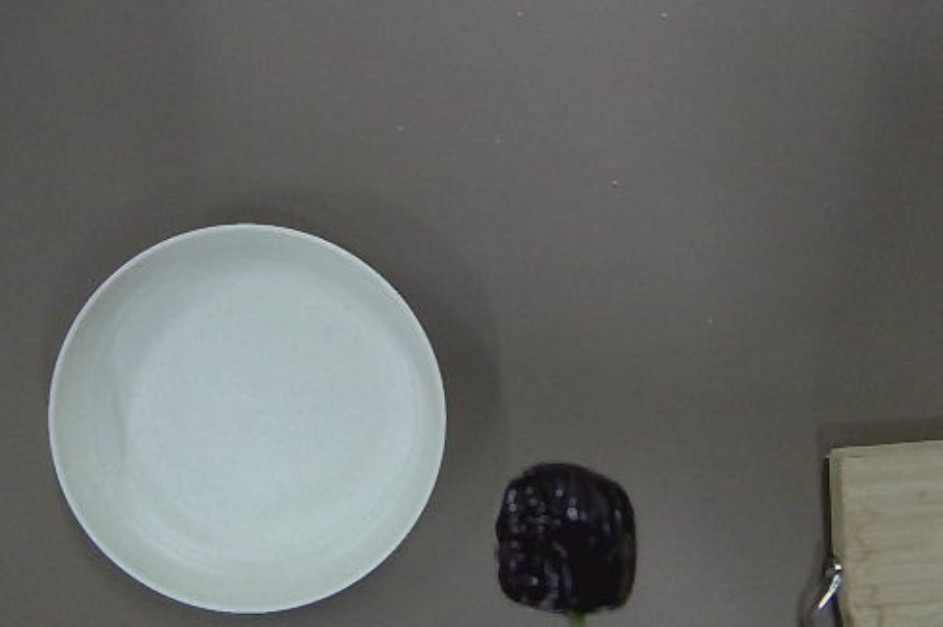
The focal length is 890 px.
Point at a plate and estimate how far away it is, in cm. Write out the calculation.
Location: (247, 404)
Edges: (49, 419), (443, 419)
Span in pixels = 443 − 49 = 394 px
True span ≈ 19.8 cm
Distance from the camera = focal length × true span / span in pixels = 890 × 19.8 / 394 = 44.7 cm
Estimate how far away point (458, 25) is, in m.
0.476
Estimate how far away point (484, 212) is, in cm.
48.0
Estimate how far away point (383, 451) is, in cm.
47.4
